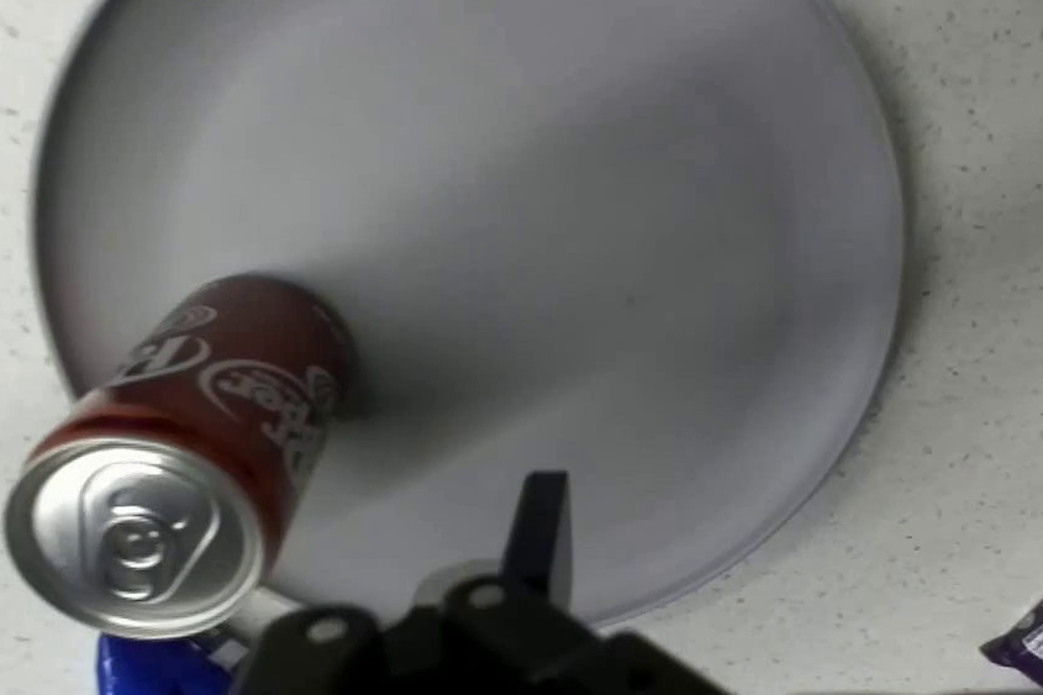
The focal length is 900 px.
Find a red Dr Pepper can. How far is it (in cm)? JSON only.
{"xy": [156, 495], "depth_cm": 19.6}
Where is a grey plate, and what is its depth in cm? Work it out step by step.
Location: (551, 156)
Edges: (41, 293), (897, 293)
Size in pixels = 897 - 41 = 856 px
Physical size ≈ 26.5 cm
Depth = focal length * physical size / size in pixels = 900 * 26.5 / 856 = 27.9 cm
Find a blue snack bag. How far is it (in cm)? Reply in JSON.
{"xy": [161, 680], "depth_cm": 30.2}
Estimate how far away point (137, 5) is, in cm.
23.7
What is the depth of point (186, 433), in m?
0.196
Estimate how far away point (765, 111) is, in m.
0.280
